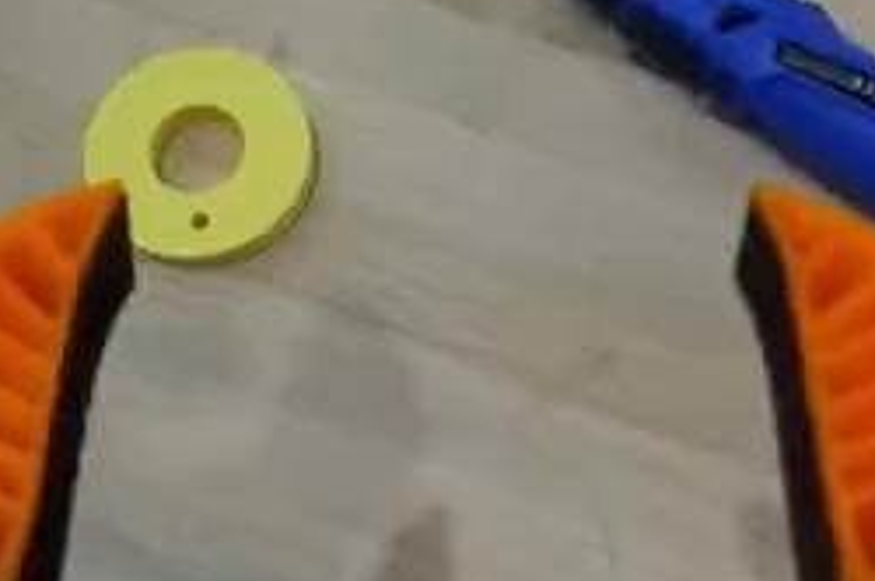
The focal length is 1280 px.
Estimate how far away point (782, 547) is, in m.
0.448
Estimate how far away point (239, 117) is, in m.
0.504
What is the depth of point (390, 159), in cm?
51.1
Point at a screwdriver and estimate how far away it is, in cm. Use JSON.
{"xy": [715, 26], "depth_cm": 48.6}
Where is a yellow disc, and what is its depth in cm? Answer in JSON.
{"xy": [218, 222], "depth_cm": 48.8}
